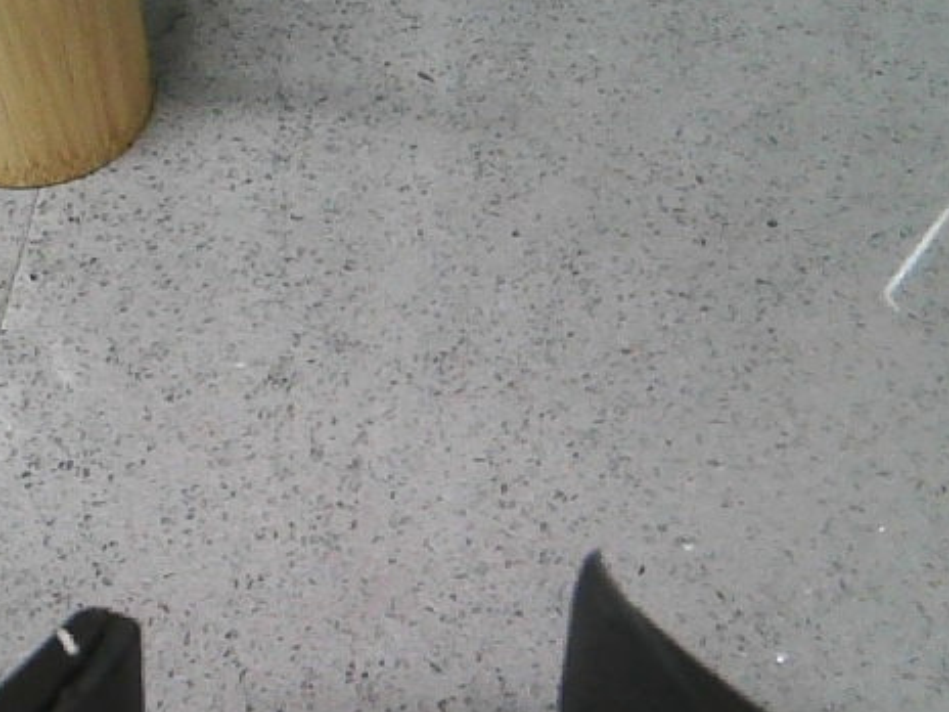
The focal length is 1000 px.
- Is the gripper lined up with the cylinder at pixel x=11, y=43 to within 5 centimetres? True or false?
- False.
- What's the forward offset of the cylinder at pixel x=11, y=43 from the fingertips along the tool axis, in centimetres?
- 19.6 centimetres from the fingertips.
